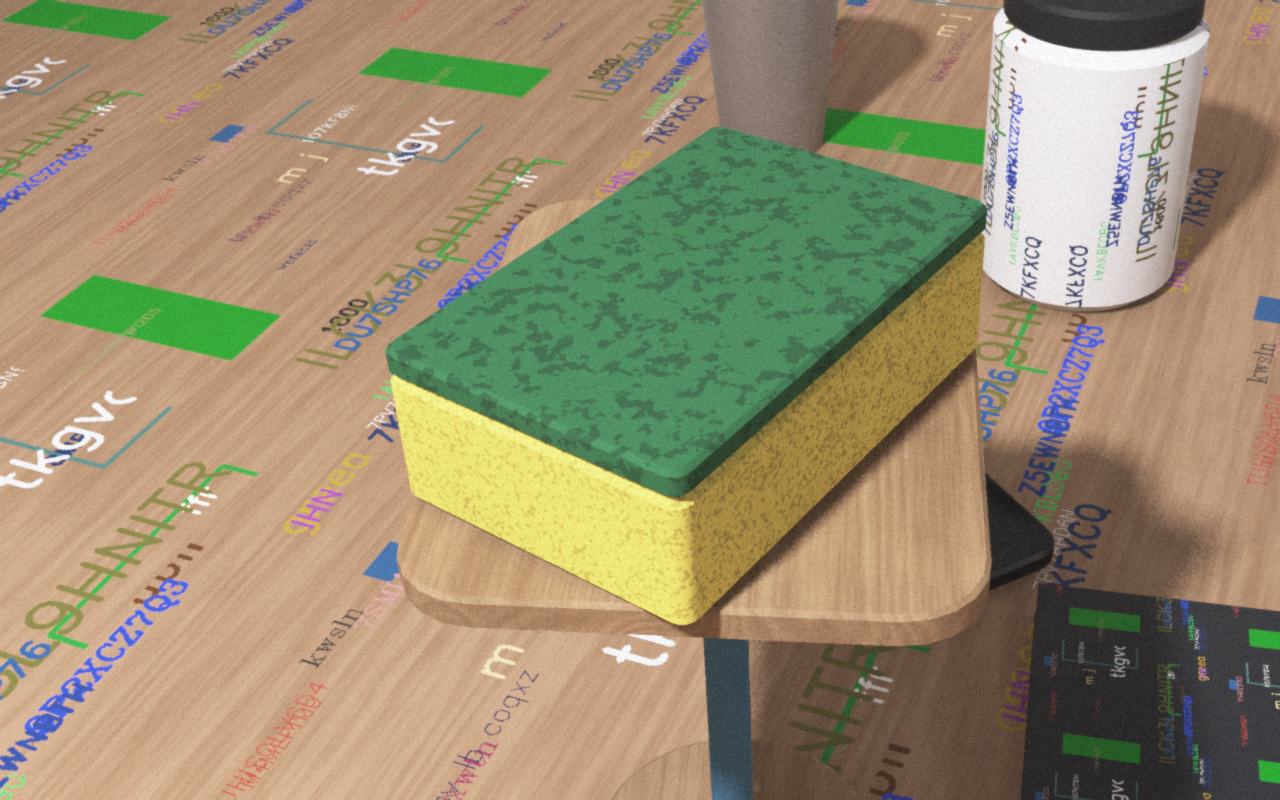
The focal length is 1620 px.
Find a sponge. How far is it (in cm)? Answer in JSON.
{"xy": [690, 364], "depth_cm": 29.2}
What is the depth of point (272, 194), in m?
0.788
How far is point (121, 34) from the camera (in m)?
0.962
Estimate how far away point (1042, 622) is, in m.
0.501
